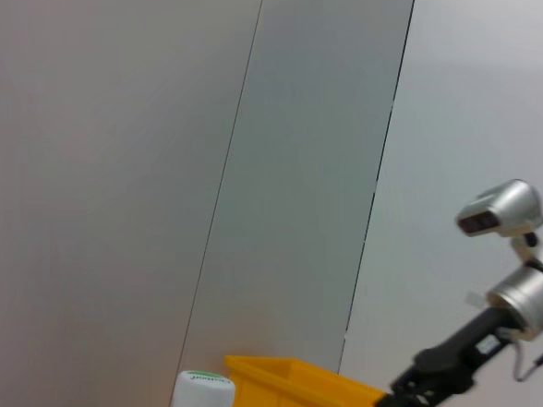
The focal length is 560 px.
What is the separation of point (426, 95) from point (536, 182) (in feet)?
0.788

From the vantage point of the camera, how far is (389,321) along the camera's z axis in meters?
0.981

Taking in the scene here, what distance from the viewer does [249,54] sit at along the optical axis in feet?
2.334

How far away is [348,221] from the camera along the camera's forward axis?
96.8cm

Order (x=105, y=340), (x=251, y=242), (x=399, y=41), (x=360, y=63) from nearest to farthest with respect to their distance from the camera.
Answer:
(x=105, y=340)
(x=251, y=242)
(x=360, y=63)
(x=399, y=41)

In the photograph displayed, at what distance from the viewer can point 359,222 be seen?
1.001 metres

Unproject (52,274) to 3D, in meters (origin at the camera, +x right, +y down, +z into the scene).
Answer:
(-0.203, 0.066, 0.520)

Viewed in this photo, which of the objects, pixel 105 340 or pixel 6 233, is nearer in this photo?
pixel 6 233

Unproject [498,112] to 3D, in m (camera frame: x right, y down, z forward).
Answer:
(0.377, -0.152, 0.957)

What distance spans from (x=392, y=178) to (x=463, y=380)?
534 mm

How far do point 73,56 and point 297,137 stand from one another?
375 mm

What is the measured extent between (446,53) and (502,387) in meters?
0.568

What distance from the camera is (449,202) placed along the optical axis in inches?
38.14

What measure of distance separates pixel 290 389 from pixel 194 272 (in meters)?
0.175

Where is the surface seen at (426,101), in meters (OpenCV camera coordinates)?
(0.275, -0.183, 1.019)

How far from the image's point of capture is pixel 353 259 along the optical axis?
998mm

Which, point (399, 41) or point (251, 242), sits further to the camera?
point (399, 41)

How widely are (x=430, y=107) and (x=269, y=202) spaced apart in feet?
1.335

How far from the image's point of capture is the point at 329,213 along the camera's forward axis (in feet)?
2.993

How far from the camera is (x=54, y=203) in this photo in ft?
1.685

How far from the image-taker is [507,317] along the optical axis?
0.545 m

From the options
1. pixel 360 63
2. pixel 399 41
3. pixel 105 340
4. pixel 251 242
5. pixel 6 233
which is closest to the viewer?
pixel 6 233

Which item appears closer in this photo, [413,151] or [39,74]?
[39,74]
